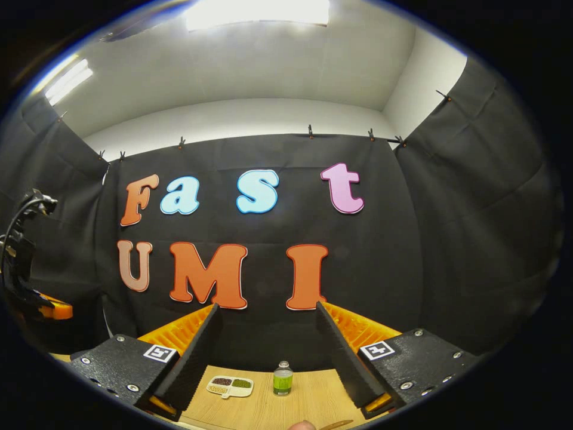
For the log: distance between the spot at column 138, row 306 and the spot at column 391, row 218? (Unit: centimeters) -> 127.7 centimeters
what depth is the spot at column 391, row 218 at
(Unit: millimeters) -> It's roughly 767 millimeters from the lens.
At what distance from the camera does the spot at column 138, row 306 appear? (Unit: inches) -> That's 23.5 inches.
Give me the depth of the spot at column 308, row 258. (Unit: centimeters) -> Roughly 70.4 centimeters from the viewpoint.
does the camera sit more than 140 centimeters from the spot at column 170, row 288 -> no
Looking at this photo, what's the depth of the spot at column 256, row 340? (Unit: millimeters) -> It's 588 millimeters away.
